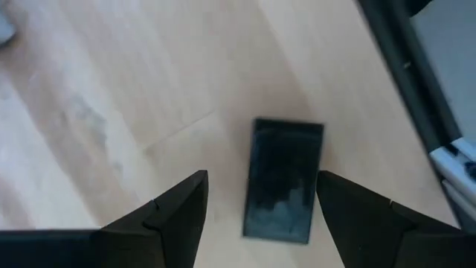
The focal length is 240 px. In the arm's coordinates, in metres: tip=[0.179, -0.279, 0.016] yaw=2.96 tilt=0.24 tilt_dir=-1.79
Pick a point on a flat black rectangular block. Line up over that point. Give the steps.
Flat black rectangular block: at (282, 179)
Spot straight below the gripper: (260, 173)
Error right in the image ≈ 0.011 m
Error up in the image ≈ -0.002 m
Image right, in the arm's axes = (cos(yaw), sin(yaw)) = (cos(2.96), sin(2.96)) = (-0.984, 0.181)
Image up, in the arm's axes = (-sin(yaw), cos(yaw)) = (-0.181, -0.984)
Move = error right × image right + error up × image up = 0.011 × (-0.984, 0.181) + (-0.002) × (-0.181, -0.984) = (-0.010, 0.004) m
New position = tip + move = (0.179, -0.279) + (-0.010, 0.004) = (0.169, -0.275) m
Distance to move = √((-0.010)² + 0.004²) = 0.011 m
Lined up before the move (within 0.02 m)? 0.011 < 0.02, so yes
